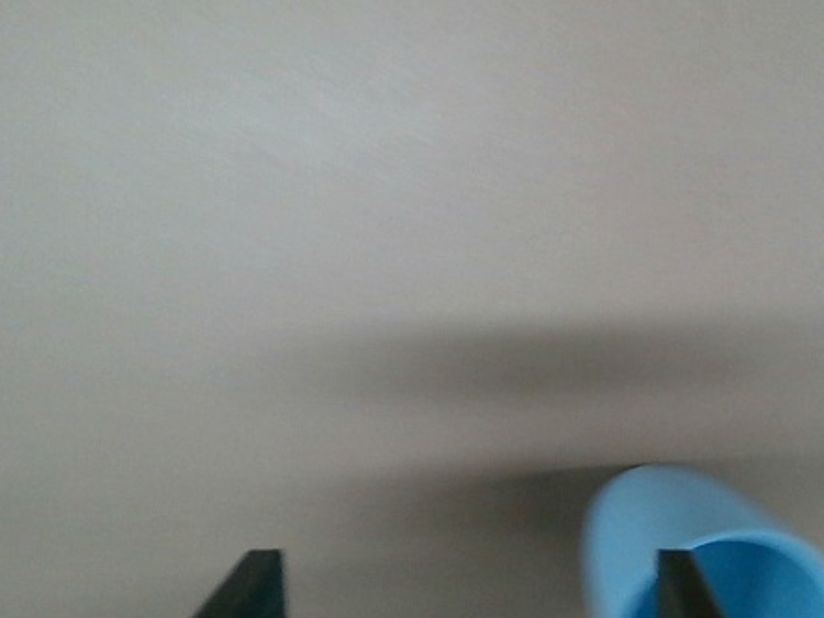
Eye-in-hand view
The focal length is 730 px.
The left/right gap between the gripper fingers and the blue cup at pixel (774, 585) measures 10 cm right.
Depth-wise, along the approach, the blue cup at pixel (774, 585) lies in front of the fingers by 9 cm.
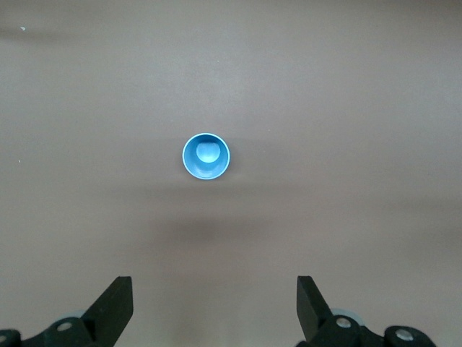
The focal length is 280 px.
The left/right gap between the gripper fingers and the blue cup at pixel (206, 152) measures 4 cm left.
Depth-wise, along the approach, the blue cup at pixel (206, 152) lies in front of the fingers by 40 cm.
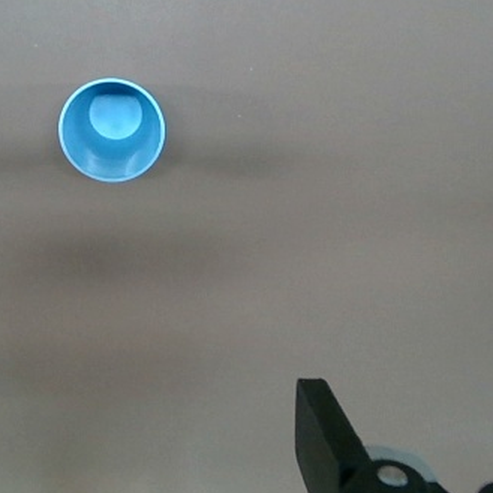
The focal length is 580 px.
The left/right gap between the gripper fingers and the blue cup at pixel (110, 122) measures 4 cm left.
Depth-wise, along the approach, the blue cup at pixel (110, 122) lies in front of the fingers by 37 cm.
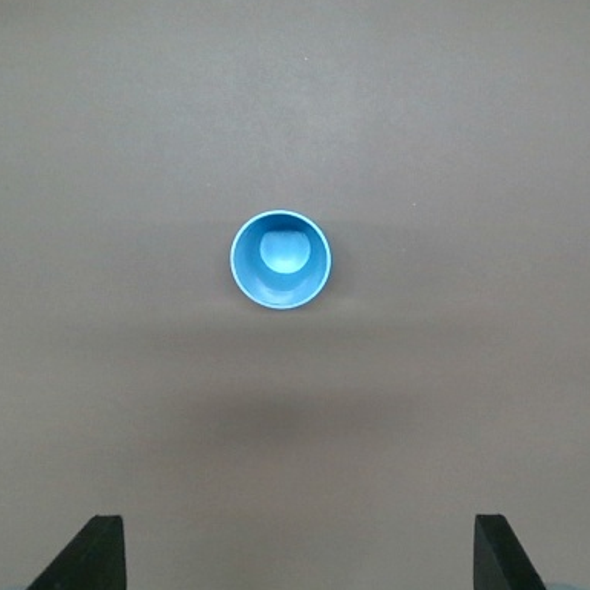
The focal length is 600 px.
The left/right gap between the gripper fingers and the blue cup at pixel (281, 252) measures 4 cm left.
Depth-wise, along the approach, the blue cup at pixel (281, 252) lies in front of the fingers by 41 cm.
